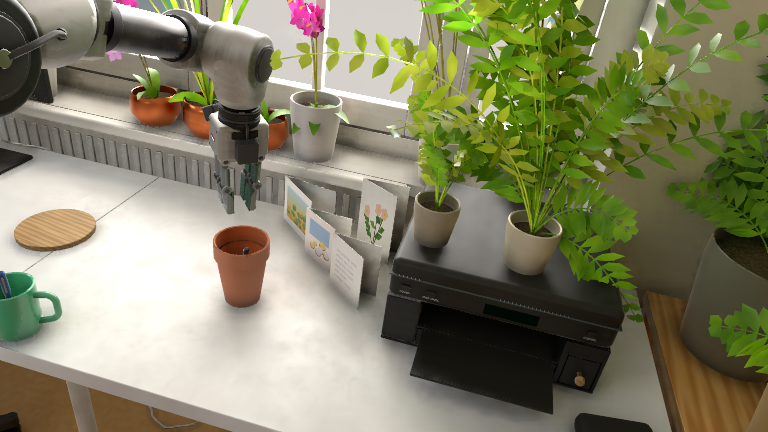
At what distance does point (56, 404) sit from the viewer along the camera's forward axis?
1641 millimetres

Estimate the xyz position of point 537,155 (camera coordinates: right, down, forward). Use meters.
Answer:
(0.231, -0.091, 0.823)

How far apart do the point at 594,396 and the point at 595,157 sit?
42.0cm

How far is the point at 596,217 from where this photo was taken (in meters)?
0.79

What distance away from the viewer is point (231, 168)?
142.0cm

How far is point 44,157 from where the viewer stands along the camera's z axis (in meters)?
1.42

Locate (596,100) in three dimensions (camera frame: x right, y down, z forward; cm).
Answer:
(28.6, -15.6, 73.6)

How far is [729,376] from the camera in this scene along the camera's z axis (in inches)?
39.53

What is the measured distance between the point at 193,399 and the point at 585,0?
1.04m

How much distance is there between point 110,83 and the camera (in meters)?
1.49

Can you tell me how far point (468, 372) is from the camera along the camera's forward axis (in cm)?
88.3

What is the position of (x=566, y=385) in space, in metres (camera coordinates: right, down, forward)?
(0.316, 0.293, 0.946)

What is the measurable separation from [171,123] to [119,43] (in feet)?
2.70

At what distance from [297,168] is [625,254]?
767mm

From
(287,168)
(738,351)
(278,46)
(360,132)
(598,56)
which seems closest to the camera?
(738,351)

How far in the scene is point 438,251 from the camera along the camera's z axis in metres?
0.94

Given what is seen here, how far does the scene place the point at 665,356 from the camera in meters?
1.03

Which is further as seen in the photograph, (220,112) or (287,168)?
(287,168)

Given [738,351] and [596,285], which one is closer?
[738,351]

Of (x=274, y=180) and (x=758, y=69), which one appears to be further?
(x=274, y=180)

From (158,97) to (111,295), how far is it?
0.58 metres

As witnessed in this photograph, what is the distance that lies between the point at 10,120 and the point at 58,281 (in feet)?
2.51

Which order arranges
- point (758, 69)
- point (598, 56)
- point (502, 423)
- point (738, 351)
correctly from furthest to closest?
point (598, 56)
point (758, 69)
point (502, 423)
point (738, 351)
